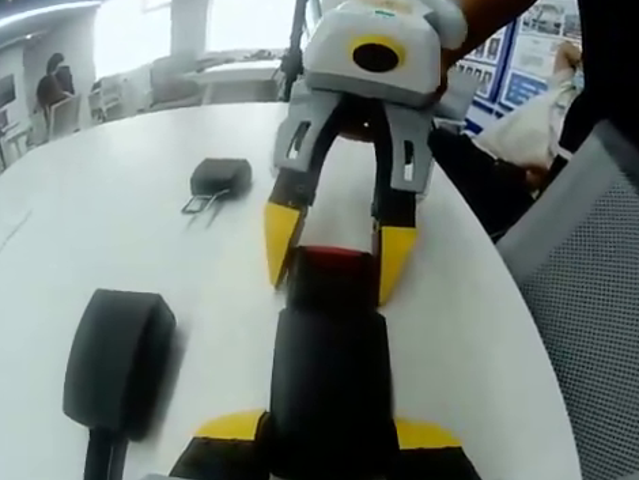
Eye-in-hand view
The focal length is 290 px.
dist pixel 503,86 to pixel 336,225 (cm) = 286.2
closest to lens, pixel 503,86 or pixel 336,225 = pixel 336,225
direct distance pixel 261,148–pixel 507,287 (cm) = 33.1
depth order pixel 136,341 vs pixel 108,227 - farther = pixel 108,227
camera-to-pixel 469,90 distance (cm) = 179.4
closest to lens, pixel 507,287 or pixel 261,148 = pixel 507,287
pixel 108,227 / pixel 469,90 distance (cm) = 237.1
